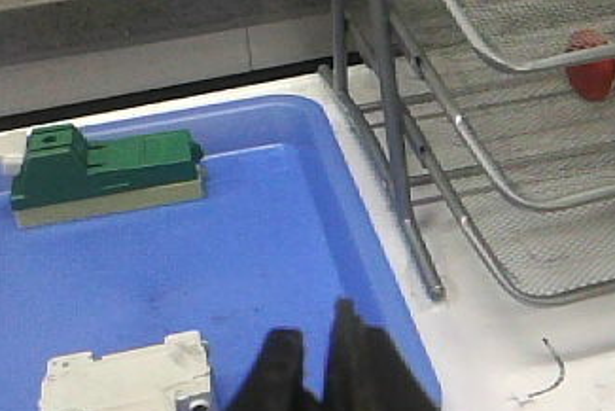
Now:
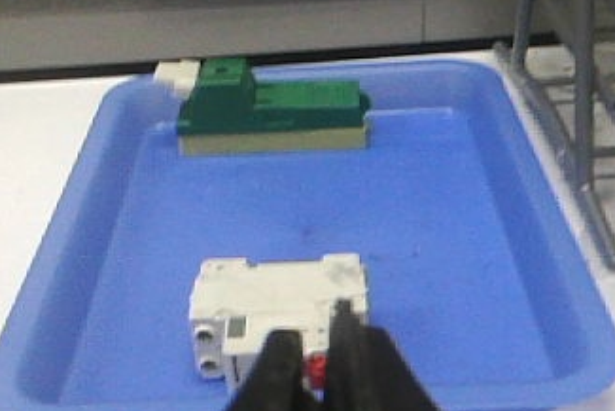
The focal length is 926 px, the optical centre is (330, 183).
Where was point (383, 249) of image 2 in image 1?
[227, 308]
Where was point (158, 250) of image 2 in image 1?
[5, 339]
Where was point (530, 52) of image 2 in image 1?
[352, 72]
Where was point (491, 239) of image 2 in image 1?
[326, 283]
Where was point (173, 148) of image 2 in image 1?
[10, 220]
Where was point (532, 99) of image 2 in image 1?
[355, 124]
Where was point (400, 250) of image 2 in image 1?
[242, 307]
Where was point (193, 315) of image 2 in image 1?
out of view
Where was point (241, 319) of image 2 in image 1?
out of view
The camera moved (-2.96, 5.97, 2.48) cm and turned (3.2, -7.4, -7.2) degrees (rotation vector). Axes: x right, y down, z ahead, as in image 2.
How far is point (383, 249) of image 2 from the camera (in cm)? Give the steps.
In image 1: (227, 308)
Lens distortion: small
With the camera's turn undone = (227, 308) rotated by (-3.2, 7.4, 7.2) degrees = (328, 354)
Parallax in y = 354 - 249 = 105 px
Pixels from centre = 354 - 183 = 171 px
Depth = (focal length * move down - pixels from centre * move ahead) / parallax = (926 * 5.97 - 171 * 2.48) / 105 = (5528.22 - 424.08) / 105 = 5104.14 / 105 = 48.6 cm
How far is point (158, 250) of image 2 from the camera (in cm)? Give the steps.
In image 1: (5, 339)
Lens distortion: small
With the camera's turn undone = (5, 339) rotated by (-3.2, 7.4, 7.2) degrees = (112, 352)
Parallax in y = 352 - 250 = 102 px
Pixels from centre = 352 - 183 = 169 px
Depth = (focal length * move down - pixels from centre * move ahead) / parallax = (926 * 5.97 - 169 * 2.48) / 102 = (5528.22 - 419.12) / 102 = 5109.1 / 102 = 50.1 cm
